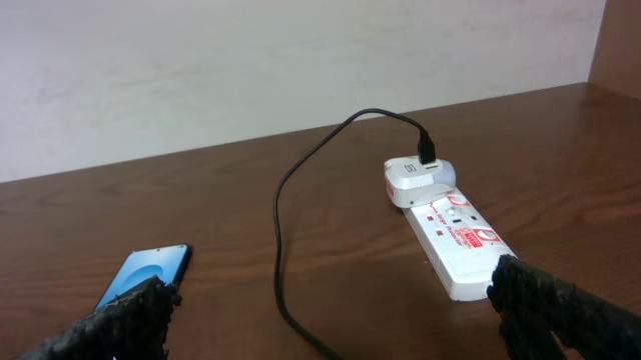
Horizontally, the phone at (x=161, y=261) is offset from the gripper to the left.
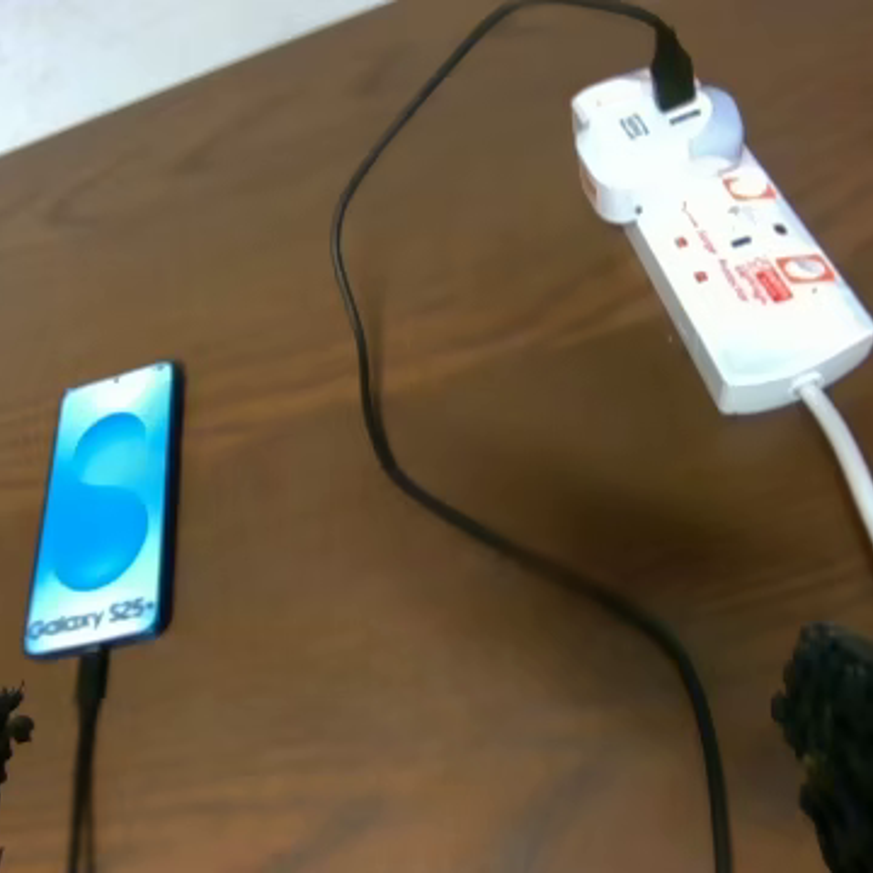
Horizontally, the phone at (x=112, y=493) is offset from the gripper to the left.
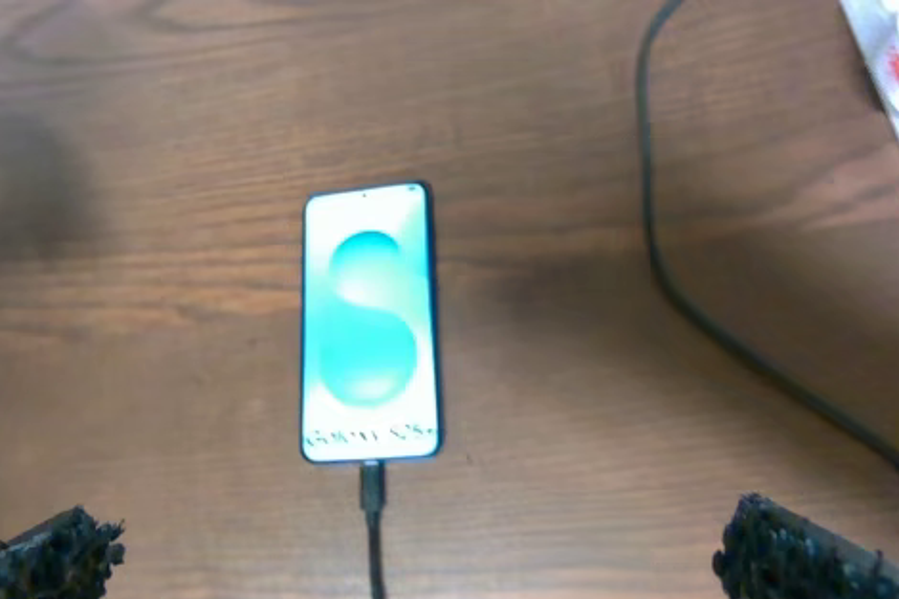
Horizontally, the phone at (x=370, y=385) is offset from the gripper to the left.
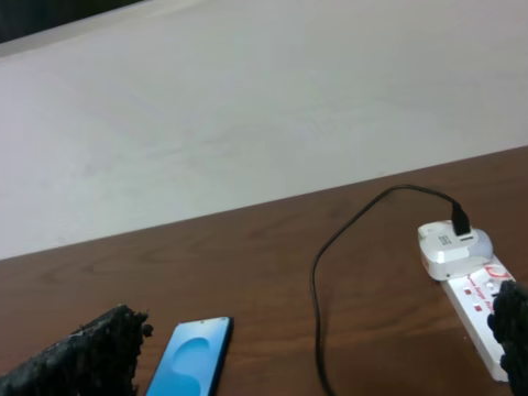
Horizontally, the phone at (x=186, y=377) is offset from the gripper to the left.
